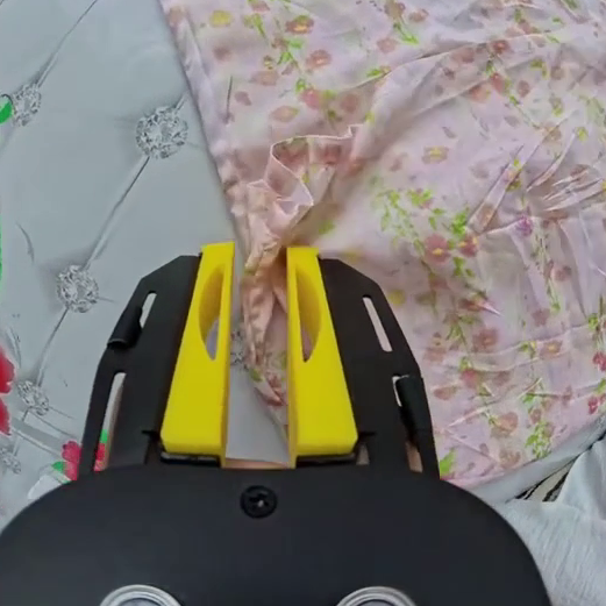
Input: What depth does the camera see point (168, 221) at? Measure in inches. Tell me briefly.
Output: The estimated depth of point (168, 221) from the camera is 6.7 in.
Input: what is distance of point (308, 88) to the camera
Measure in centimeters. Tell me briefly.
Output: Looking through the camera, point (308, 88) is about 15.0 cm away.
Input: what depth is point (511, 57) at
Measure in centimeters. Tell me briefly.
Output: In this image, the depth of point (511, 57) is roughly 14.9 cm.
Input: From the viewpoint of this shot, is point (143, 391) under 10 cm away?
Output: Yes
